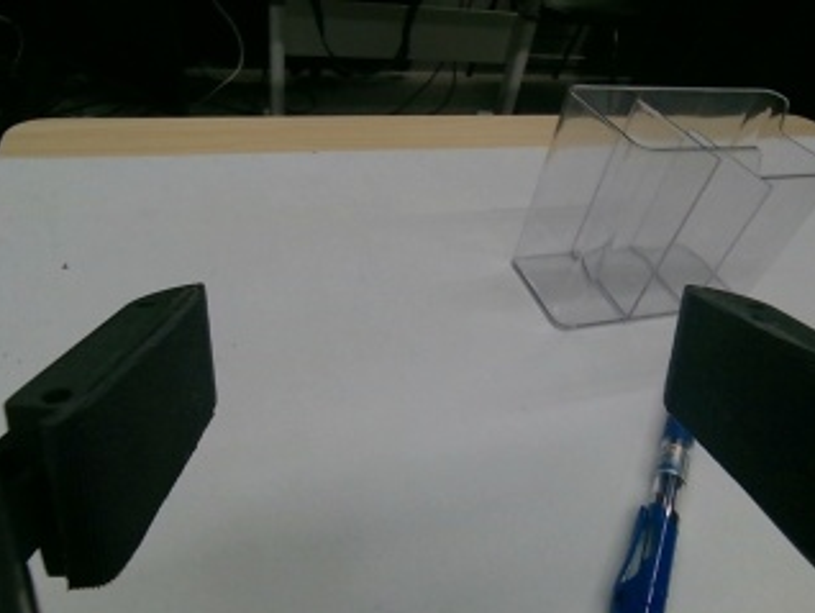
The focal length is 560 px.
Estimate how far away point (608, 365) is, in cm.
26.0
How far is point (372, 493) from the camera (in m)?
0.202
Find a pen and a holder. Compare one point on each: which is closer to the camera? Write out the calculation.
Pen: pixel (654, 532), depth ≈ 19.7 cm
Holder: pixel (672, 209), depth ≈ 26.5 cm
Compare the depths: 19.7 < 26.5
Closer to the camera: pen
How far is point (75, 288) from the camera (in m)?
0.259
